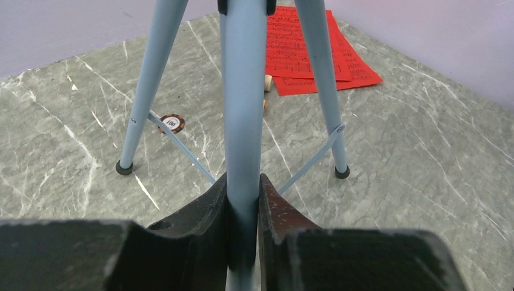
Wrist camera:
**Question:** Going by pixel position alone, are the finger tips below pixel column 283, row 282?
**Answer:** No.

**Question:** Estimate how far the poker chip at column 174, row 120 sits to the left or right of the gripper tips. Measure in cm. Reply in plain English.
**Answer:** Roughly 12.3 cm to the left for the poker chip at column 174, row 120.

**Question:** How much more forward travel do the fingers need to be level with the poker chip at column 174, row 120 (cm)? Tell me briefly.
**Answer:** 20.5 cm more.

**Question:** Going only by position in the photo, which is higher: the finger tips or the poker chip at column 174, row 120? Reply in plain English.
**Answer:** The poker chip at column 174, row 120 is higher in the photo.

